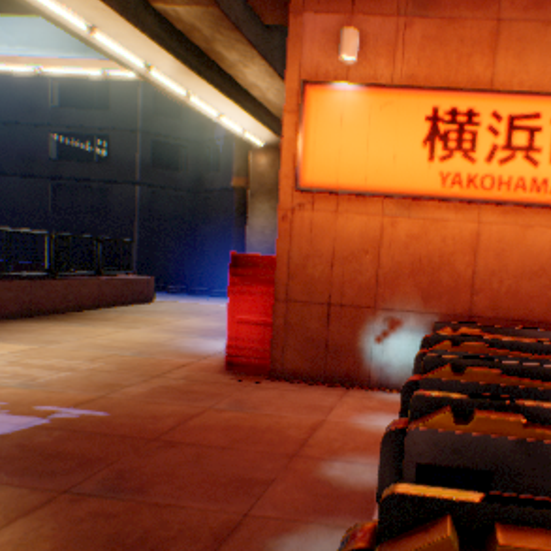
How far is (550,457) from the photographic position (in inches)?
129

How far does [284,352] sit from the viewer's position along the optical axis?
10088 millimetres

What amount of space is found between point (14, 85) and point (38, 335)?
30.9m

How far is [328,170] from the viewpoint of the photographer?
9.66 m

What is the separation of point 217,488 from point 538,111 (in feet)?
23.3

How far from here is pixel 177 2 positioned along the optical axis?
1312cm

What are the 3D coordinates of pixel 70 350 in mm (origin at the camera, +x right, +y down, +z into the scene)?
(-3636, 1485, 11895)

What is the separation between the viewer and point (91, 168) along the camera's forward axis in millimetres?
38933

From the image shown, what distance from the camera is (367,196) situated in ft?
31.3

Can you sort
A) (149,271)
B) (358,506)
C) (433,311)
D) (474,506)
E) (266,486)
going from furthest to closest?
(149,271), (433,311), (266,486), (358,506), (474,506)

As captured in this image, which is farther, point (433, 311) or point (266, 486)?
point (433, 311)

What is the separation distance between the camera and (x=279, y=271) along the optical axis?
10100mm

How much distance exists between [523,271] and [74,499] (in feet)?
23.0

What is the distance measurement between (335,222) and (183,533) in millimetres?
6321

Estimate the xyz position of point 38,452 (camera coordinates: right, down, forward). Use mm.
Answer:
(-2189, 1735, 6099)

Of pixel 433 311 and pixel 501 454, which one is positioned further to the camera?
pixel 433 311

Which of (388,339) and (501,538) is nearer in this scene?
(501,538)

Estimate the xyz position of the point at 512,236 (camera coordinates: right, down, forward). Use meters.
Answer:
(3.74, -0.60, 9.01)

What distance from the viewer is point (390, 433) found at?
3799mm

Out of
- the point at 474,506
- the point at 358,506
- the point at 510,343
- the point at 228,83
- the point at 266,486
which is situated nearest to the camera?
the point at 474,506

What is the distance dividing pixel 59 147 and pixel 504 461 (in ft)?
133

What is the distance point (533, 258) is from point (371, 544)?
7.83m

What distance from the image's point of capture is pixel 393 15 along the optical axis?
954 cm
